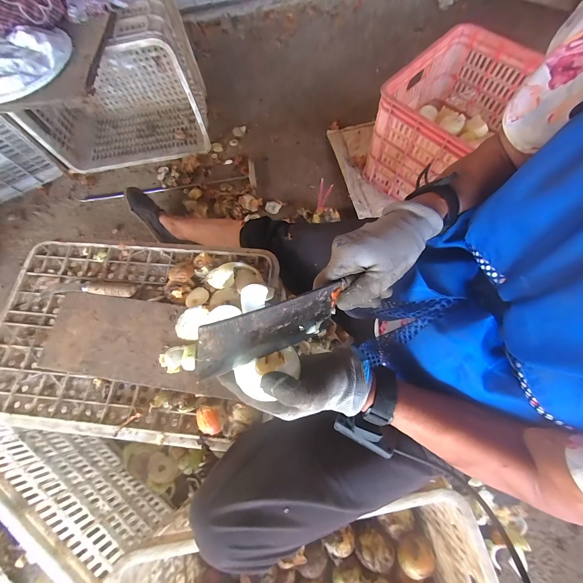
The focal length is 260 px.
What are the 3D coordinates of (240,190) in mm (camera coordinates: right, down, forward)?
(-168, -333, 858)

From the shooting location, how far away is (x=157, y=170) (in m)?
0.913

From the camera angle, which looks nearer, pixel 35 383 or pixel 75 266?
pixel 35 383

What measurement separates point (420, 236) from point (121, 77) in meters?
1.179

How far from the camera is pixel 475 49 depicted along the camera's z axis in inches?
25.22

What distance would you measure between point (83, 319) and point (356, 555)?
66.5 cm

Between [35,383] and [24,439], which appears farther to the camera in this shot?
[24,439]

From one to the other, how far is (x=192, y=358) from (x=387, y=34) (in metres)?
1.382

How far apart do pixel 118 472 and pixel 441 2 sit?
6.131 ft

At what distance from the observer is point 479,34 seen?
0.614 metres

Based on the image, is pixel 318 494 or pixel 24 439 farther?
pixel 24 439

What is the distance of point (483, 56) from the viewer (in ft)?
2.111

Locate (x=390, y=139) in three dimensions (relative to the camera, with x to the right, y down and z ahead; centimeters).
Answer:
(25.9, -39.7, 67.5)

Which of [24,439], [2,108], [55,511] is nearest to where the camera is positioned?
[55,511]

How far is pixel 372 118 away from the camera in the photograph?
92.8 centimetres

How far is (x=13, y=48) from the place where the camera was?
1.929 ft

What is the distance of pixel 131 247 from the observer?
0.501 metres

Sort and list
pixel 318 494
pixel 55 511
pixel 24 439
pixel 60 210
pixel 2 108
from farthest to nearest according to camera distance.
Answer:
pixel 60 210 > pixel 2 108 > pixel 24 439 > pixel 55 511 > pixel 318 494

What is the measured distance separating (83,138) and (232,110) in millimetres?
539

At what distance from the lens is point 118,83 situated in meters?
0.910

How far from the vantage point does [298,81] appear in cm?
99.9

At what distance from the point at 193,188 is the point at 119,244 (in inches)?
16.90

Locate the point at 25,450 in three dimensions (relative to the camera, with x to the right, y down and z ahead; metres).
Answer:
(-0.495, 0.295, 0.483)
